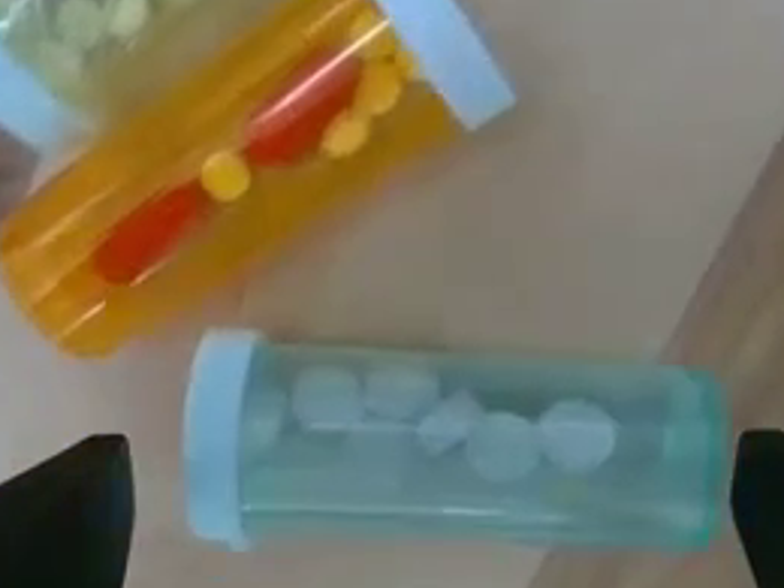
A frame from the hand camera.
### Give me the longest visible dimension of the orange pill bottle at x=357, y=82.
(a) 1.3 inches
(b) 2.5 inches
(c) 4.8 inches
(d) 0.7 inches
b

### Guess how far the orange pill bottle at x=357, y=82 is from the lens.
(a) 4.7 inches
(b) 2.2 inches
a

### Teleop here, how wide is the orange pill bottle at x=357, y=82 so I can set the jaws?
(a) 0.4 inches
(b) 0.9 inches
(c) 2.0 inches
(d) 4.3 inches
b

